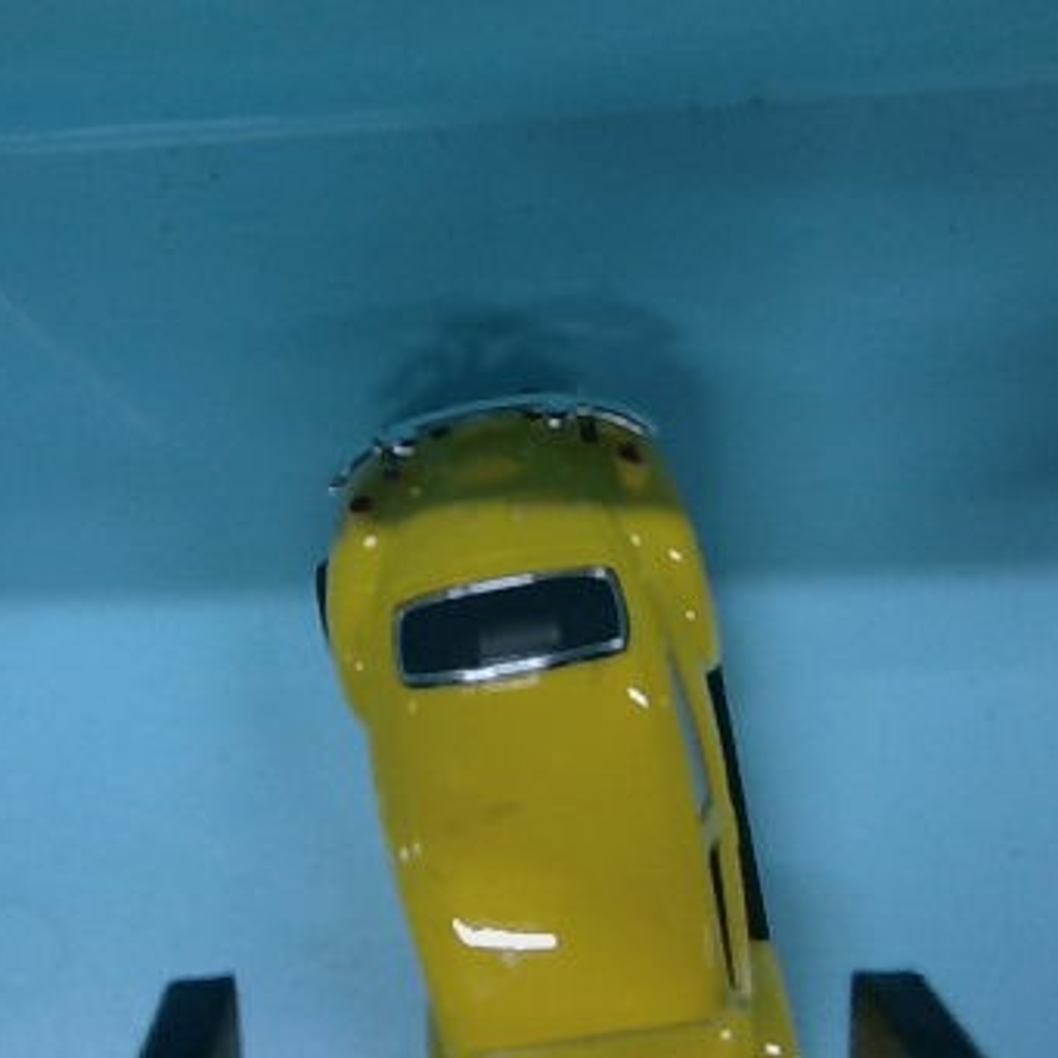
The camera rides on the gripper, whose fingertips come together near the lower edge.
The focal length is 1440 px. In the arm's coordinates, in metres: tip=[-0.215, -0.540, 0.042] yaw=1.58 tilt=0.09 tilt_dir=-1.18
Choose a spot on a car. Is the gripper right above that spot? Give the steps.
Car: pixel (560, 864)
Spot straight below the gripper: (541, 1020)
Gap right in the image ≈ 0.002 m
Gap up in the image ≈ 0.020 m
Image right, in the arm's axes = (cos(yaw), sin(yaw)) = (cos(1.58), sin(1.58)) = (-0.009, 1.000)
Image up, in the arm's axes = (-sin(yaw), cos(yaw)) = (-1.000, -0.009)
Move = gap right · image right + gap up · image up = 0.002 · (-0.009, 1.000) + 0.020 · (-1.000, -0.009) = (-0.020, 0.002) m
Target = tip + move = (-0.215, -0.540) + (-0.020, 0.002) = (-0.235, -0.538) m
Length of the move = √((-0.020)² + 0.002²) = 0.02010 m
Lined up (within 0.02 m)? 0.02010 ≥ 0.02, so no
